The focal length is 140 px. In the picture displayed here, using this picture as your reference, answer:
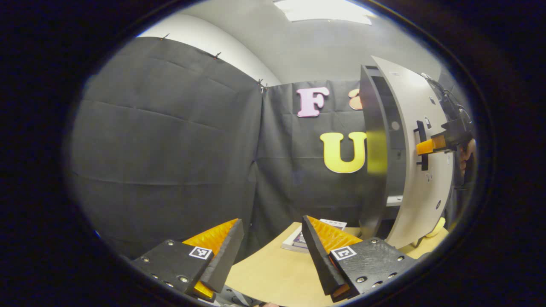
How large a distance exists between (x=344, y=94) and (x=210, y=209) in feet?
4.793

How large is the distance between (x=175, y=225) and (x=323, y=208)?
99.5cm

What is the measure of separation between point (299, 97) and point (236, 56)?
4.553 feet

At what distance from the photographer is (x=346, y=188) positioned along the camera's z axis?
0.860 m

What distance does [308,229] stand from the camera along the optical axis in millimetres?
114

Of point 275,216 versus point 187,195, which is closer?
point 187,195

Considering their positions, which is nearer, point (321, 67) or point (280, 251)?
point (280, 251)

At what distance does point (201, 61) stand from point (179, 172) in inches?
34.22

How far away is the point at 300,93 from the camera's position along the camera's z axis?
1178 millimetres

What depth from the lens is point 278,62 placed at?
2.243 metres

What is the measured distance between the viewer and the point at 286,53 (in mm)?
1939

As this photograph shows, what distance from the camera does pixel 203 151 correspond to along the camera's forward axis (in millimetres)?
737

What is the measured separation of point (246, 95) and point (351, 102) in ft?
3.067

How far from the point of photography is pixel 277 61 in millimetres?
2218

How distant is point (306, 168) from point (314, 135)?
302mm

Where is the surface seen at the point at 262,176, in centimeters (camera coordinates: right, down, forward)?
(-7.9, 20.7, 113.2)

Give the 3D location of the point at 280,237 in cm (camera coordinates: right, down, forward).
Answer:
(5.2, 56.8, 68.9)

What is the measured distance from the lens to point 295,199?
1018 mm

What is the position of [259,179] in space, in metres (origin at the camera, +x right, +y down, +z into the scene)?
(-0.105, 0.233, 1.135)

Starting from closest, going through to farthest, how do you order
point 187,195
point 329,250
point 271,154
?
point 329,250
point 187,195
point 271,154

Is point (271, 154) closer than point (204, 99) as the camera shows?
No

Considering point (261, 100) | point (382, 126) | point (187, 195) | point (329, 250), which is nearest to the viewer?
point (329, 250)

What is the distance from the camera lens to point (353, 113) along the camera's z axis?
92.3 centimetres
